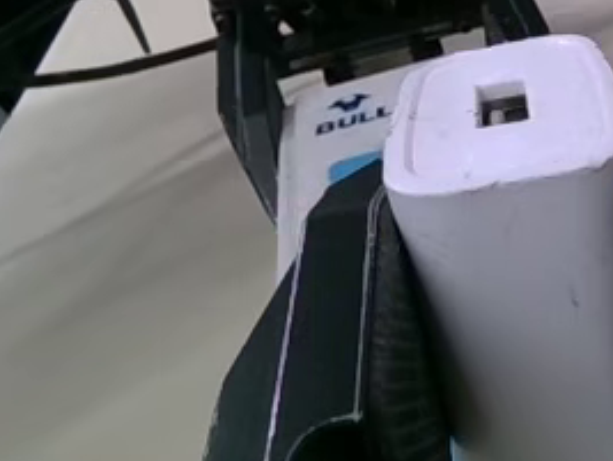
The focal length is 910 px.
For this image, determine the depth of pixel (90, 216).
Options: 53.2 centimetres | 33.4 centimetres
33.4 centimetres
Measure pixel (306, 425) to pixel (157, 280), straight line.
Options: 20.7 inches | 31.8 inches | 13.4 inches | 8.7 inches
8.7 inches
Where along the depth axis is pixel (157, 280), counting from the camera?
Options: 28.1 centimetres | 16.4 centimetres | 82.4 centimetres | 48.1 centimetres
28.1 centimetres
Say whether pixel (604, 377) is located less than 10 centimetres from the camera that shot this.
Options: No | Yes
Yes
